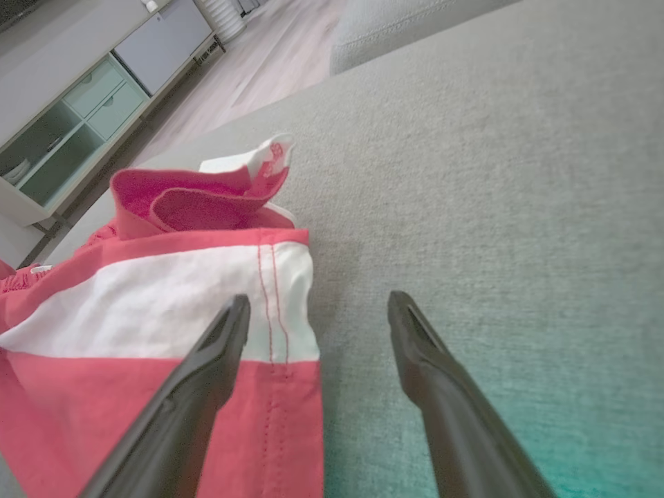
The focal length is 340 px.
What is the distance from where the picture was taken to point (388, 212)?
164mm

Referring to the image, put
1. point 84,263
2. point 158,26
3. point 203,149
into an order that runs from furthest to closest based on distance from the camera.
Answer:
point 158,26 > point 203,149 > point 84,263

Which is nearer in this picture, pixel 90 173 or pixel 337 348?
pixel 337 348

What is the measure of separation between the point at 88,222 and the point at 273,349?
0.443m

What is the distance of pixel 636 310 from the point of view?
0.097 meters

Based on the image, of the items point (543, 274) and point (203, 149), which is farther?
point (203, 149)

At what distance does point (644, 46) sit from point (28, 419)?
350mm

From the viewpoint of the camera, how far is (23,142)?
1696 millimetres

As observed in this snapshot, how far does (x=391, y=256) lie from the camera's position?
147 millimetres

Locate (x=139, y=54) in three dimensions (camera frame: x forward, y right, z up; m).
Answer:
(2.179, -1.232, 1.247)

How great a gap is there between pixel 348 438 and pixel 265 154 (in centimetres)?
11.5

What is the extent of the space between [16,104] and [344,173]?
8.456ft

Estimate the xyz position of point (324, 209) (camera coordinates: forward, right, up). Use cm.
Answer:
(18.8, -0.4, 2.1)

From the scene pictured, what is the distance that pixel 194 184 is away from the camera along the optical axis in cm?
14.0

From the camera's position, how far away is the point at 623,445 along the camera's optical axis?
0.081 meters

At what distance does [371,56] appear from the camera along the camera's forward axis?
19.83 inches

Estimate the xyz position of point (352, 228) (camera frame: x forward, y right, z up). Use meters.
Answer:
(0.169, 0.010, 0.010)

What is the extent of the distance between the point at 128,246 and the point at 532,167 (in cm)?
16.5

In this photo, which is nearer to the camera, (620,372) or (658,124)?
(620,372)

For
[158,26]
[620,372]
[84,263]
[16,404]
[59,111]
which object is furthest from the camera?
[158,26]

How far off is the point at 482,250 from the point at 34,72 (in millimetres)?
2789

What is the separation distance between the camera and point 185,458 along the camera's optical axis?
0.060 m

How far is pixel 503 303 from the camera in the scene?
0.375 feet
